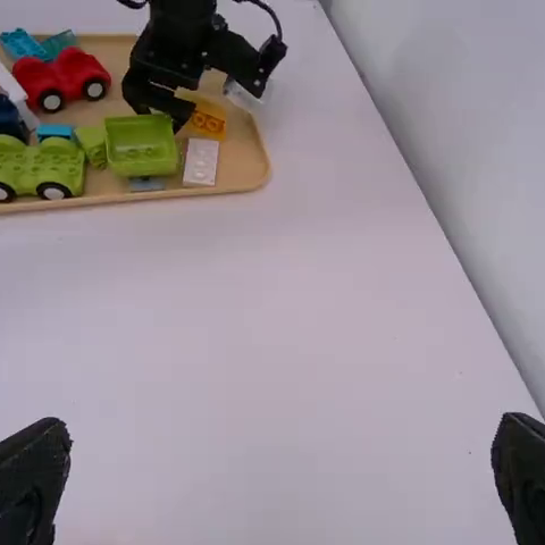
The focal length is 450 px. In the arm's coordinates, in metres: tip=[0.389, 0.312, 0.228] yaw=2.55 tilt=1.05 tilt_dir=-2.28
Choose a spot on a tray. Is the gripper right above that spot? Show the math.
Tray: at (252, 168)
Spot straight below the gripper: (213, 531)
Offset right in the picture: about 0.013 m
Offset up in the picture: about 0.351 m
Picture right, in the arm's axes = (cos(yaw), sin(yaw)) = (cos(2.55), sin(2.55)) = (-0.830, 0.558)
Picture up, in the arm's axes = (-sin(yaw), cos(yaw)) = (-0.558, -0.830)
Move = offset right * picture right + offset up * picture up = 0.013 * (-0.830, 0.558) + 0.351 * (-0.558, -0.830) = (-0.207, -0.284) m
New position = tip + move = (0.389, 0.312) + (-0.207, -0.284) = (0.182, 0.028) m
Distance to move = sqrt((-0.207)^2 + (-0.284)^2) = 0.351 m
Lined up (within 0.02 m)? 0.351 >= 0.02, so no
